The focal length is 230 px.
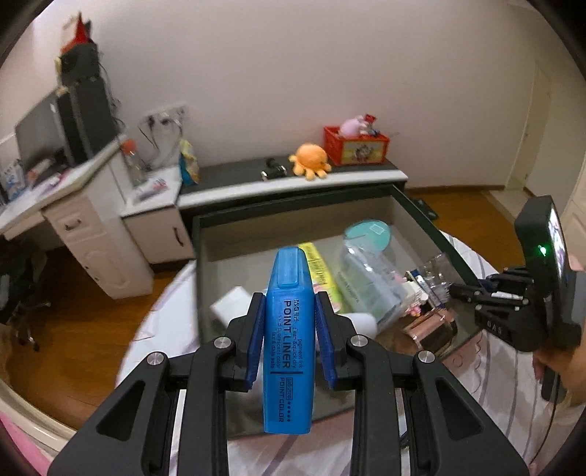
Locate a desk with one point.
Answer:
(73, 205)

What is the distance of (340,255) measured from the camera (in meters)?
0.22

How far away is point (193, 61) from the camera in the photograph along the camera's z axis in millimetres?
761

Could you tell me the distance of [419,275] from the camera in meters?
0.23

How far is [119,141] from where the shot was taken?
2.676 feet

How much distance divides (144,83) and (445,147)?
2.12 meters

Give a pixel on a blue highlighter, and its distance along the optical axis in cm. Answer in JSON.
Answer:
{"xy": [289, 341], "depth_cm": 9.6}

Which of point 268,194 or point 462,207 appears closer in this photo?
point 268,194

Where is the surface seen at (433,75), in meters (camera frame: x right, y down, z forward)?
(0.994, -1.127, 0.972)

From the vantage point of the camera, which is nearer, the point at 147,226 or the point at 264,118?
the point at 147,226

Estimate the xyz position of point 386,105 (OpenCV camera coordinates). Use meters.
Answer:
(0.621, -0.844, 1.124)

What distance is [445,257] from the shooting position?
221mm

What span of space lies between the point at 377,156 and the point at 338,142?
25.6cm

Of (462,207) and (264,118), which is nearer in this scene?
(264,118)

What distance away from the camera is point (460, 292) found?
192mm

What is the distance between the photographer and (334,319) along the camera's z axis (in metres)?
0.09

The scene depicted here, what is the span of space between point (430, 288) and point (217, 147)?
3.921 feet

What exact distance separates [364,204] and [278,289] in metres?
0.24

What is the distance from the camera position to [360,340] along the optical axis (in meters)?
0.07
